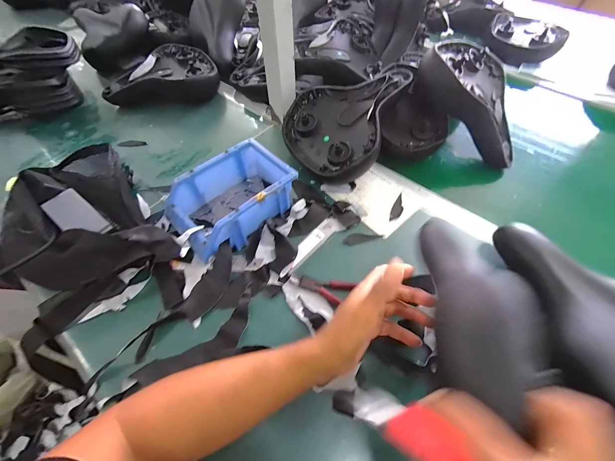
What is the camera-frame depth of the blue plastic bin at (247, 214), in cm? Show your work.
Edge pixels: (195, 253), (295, 169)
True size across the line of sight ≈ 20.1 cm
Size in pixels = √((295 − 195)² + (253 − 169)²) = 131 px
Focal length ≈ 280 px
Distance = focal length × true size / size in pixels = 280 × 20.1 / 131 = 43.0 cm
